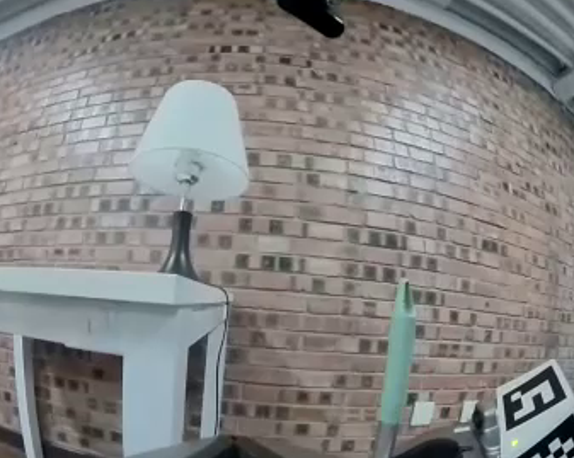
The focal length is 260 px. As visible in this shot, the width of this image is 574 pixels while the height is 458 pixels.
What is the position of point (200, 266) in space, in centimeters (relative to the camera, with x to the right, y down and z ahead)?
(-27.2, 11.1, 77.7)

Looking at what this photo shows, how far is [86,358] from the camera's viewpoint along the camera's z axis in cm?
61.9

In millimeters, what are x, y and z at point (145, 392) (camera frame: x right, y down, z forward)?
(-117, 133, 162)

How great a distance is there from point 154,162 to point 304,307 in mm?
599

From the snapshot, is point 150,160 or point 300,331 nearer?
point 150,160

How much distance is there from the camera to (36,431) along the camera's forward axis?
45.7cm

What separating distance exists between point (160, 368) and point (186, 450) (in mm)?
128

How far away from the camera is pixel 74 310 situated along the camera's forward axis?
17.6cm

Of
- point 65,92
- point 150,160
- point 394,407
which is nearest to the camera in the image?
point 394,407

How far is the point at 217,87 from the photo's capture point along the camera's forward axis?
1.464 feet

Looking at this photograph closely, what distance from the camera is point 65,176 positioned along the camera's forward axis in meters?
0.791

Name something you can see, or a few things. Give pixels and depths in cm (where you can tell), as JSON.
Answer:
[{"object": "broom", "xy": [396, 351]}, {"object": "brick wall", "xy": [402, 184], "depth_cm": 98.1}]

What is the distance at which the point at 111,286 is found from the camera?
0.533 feet

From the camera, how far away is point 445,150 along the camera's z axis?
1.073m

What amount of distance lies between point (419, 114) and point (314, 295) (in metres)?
0.900

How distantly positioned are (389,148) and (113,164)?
1014 millimetres

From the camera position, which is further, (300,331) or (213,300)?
(300,331)

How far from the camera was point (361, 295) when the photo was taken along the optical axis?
2.753 ft
